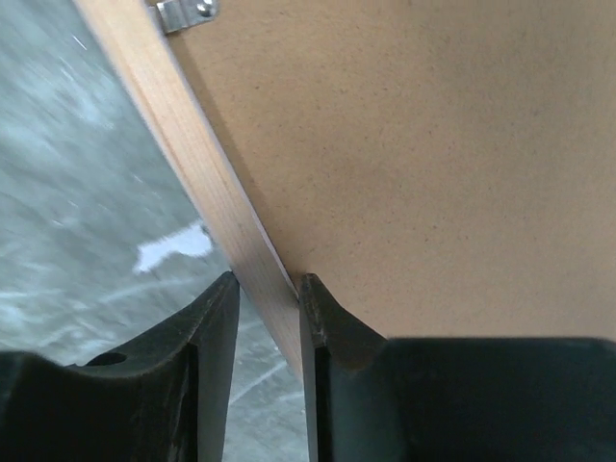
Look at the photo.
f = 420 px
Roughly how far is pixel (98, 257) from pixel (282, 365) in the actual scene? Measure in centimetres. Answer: approximately 9.6 cm
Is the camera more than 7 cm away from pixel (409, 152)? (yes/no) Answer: yes
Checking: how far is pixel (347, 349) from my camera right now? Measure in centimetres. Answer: approximately 7.9 cm
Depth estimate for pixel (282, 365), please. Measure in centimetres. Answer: approximately 19.7 cm
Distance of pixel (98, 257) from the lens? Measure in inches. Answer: approximately 6.3 in
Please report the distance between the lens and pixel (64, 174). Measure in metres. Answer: approximately 0.145 m
